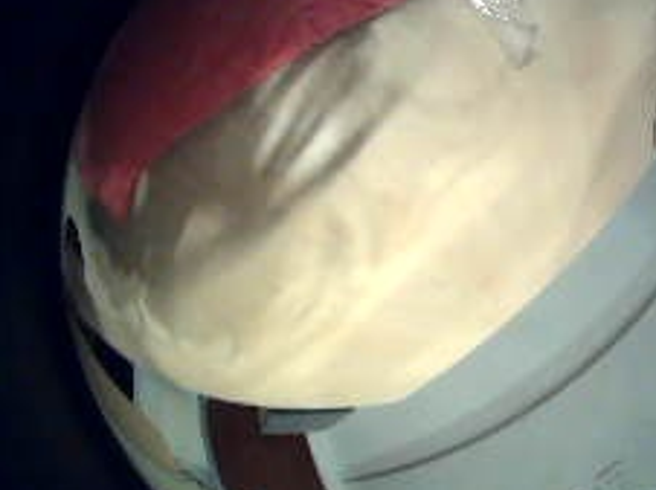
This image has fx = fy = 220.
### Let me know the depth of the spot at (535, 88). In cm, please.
5.1 cm.

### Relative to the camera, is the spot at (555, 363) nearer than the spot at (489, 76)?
No.

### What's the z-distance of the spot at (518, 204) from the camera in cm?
9.2 cm.

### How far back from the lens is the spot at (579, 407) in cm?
22.7 cm.

